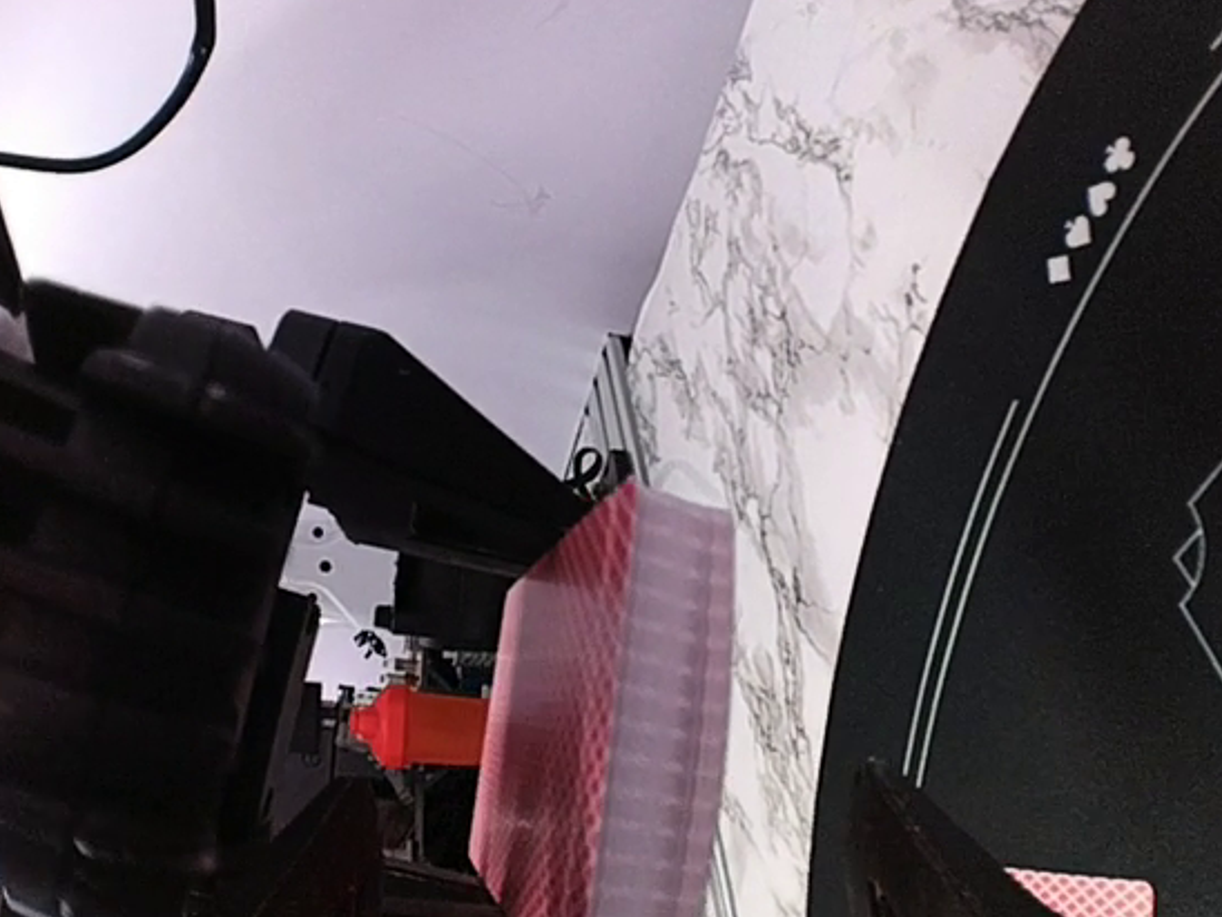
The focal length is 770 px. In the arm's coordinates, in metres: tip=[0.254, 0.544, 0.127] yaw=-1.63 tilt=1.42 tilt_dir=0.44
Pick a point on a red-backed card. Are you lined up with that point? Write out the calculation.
Red-backed card: at (1113, 911)
Where the gripper would land if lowered vertically: (617, 815)
Error right in the image: about -0.011 m, after correcting for the viewing angle (in raw pixels, the point is right of the landing spot)
Error up in the image: about -0.031 m
Image right, in the arm's axes = (cos(yaw), sin(yaw)) = (cos(-1.63), sin(-1.63)) = (-0.059, -0.998)
Image up, in the arm's axes = (-sin(yaw), cos(yaw)) = (0.998, -0.059)
Move = error right * image right + error up * image up = -0.011 * (-0.059, -0.998) + (-0.031) * (0.998, -0.059) = (-0.030, 0.013) m
Target = tip + move = (0.254, 0.544) + (-0.030, 0.013) = (0.224, 0.557) m
Distance to move = sqrt((-0.030)^2 + 0.013^2) = 0.033 m
Lined up (within 0.02 m)? 0.033 >= 0.02, so no
